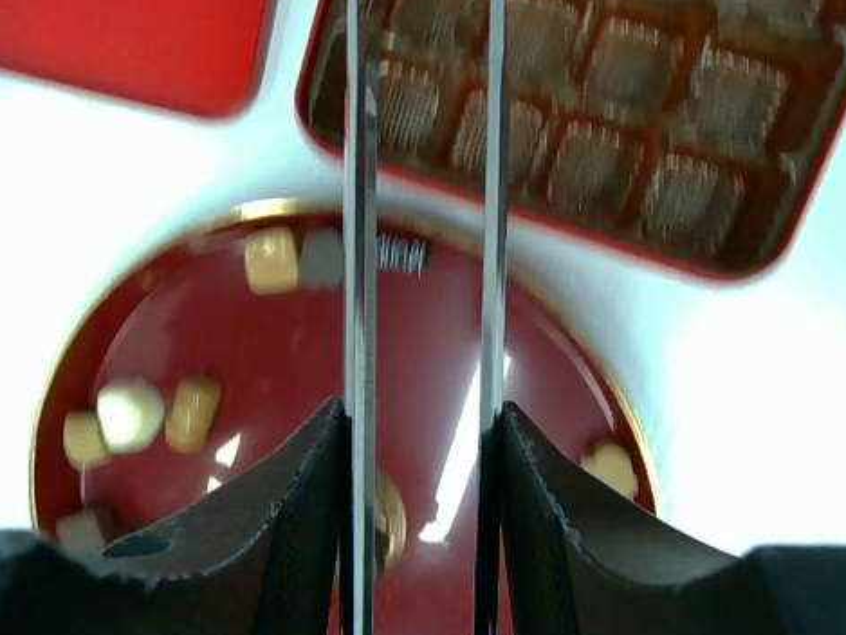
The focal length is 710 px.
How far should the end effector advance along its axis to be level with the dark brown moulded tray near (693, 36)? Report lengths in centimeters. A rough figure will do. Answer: 18
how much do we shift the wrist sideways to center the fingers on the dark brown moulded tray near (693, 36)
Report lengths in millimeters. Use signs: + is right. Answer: 104
